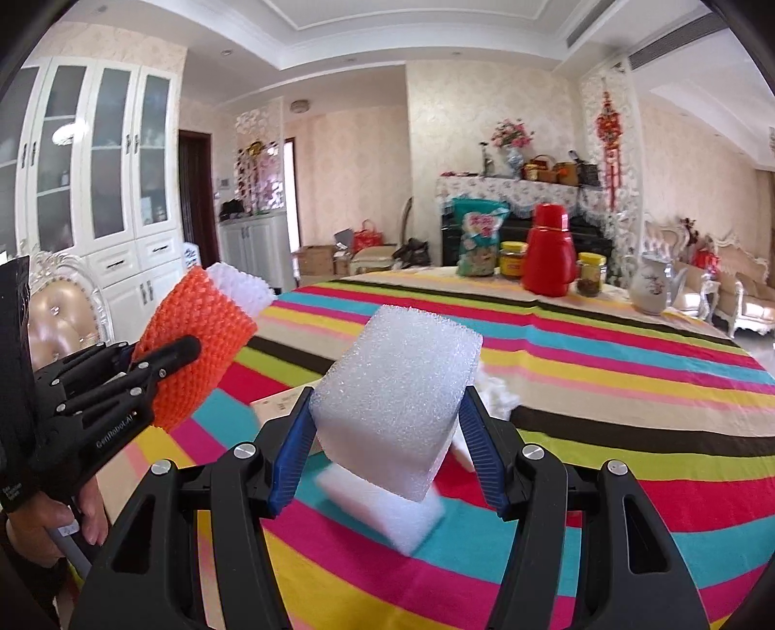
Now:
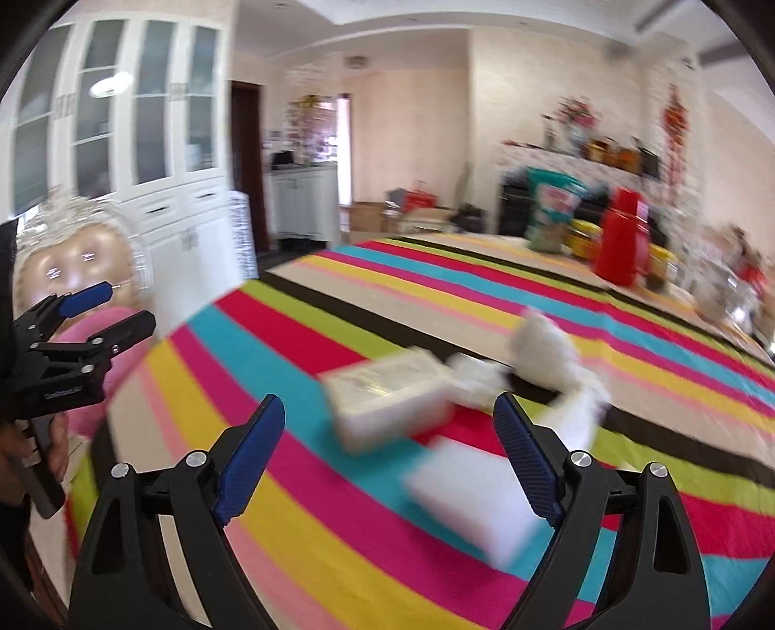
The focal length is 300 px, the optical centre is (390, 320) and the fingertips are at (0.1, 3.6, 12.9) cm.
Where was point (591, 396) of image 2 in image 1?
[491, 401]
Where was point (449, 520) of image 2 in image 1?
[355, 511]
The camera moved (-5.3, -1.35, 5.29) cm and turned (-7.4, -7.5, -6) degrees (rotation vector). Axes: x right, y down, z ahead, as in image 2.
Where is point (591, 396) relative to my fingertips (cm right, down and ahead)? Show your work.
Match in image 1: (491, 401)
Lens distortion: too large to triangulate
Depth ≈ 22.1 cm
Right of the camera ≈ 18.3 cm
Down from the camera ≈ 6.9 cm
From the fingertips = (right, down, depth) - fingertips = (18.3, 6.9, 22.1) - (0.1, 3.6, 12.9) = (18.2, 3.3, 9.2) cm
Between the fingers? no
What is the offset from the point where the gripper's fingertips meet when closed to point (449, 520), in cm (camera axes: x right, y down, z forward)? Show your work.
Match in image 1: (355, 511)
Lens distortion: too large to triangulate
Depth ≈ 15.7 cm
Right of the camera ≈ 3.8 cm
Down from the camera ≈ 12.7 cm
From the fingertips = (right, down, depth) - fingertips = (3.8, 12.7, 15.7) - (0.1, 3.6, 12.9) = (3.7, 9.1, 2.8) cm
Between the fingers? no
